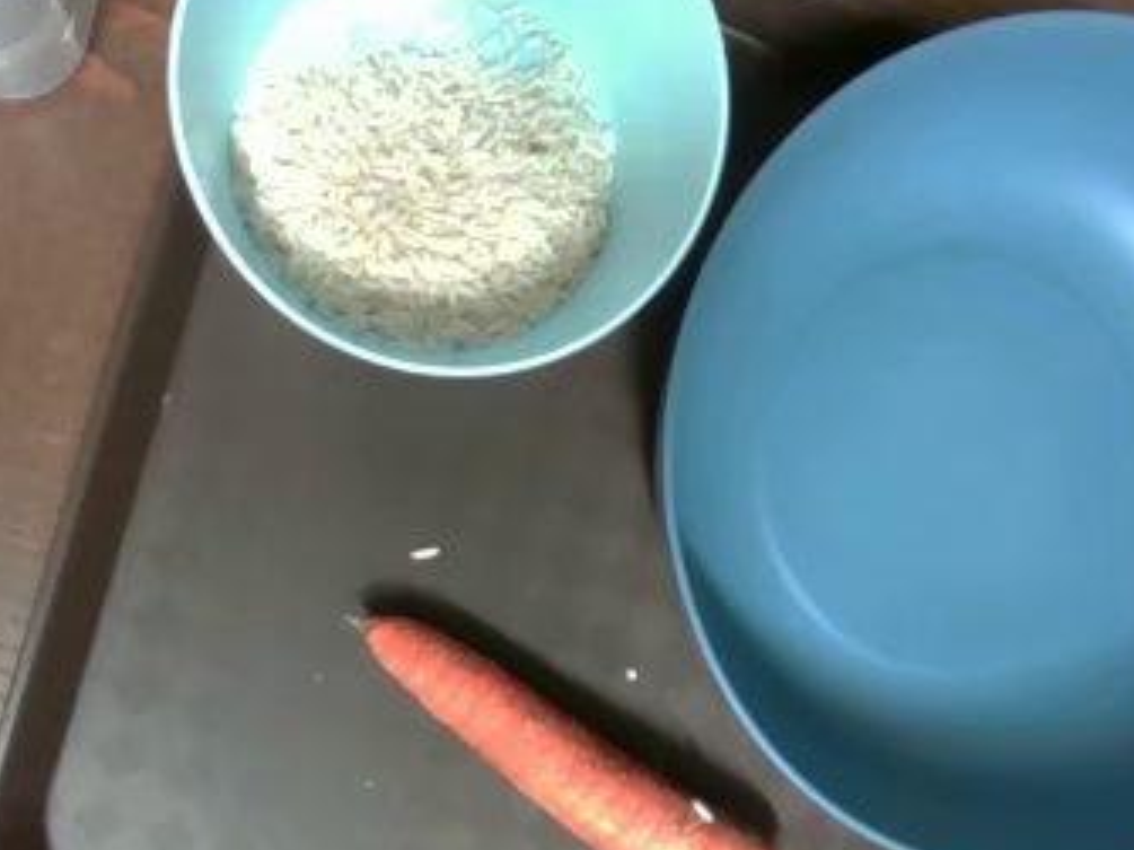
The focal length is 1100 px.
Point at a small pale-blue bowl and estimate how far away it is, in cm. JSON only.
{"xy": [255, 35], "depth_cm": 25.3}
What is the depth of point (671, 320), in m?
0.287
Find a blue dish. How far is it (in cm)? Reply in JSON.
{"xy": [1061, 408], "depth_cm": 30.0}
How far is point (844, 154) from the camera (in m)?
0.260
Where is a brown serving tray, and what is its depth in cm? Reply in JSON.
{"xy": [231, 783], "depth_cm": 28.1}
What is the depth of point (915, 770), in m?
0.286
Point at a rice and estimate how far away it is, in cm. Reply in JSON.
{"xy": [421, 154], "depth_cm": 26.1}
